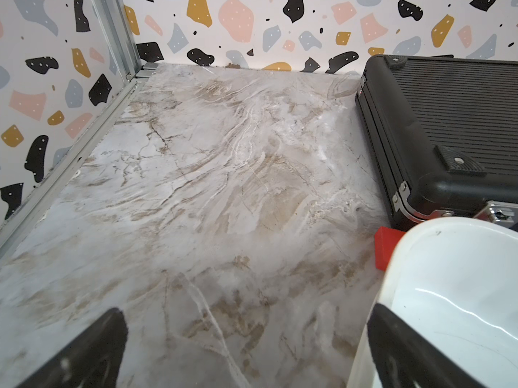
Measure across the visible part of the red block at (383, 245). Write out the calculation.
True span ≈ 2.7 cm
Edges: (375, 261), (392, 229)
Apparent span = √((392 - 375)² + (261 - 229)²) = 36 px
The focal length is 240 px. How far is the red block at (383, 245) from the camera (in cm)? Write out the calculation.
Depth = focal length × true span / apparent span = 240 × 2.7 / 36 = 18.0 cm
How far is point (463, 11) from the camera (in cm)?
35.5
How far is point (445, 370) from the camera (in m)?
0.061
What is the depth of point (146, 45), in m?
0.433
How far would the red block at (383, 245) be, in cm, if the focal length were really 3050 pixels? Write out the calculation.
Depth = focal length × true span / apparent span = 3050 × 2.7 / 36 = 228.8 cm
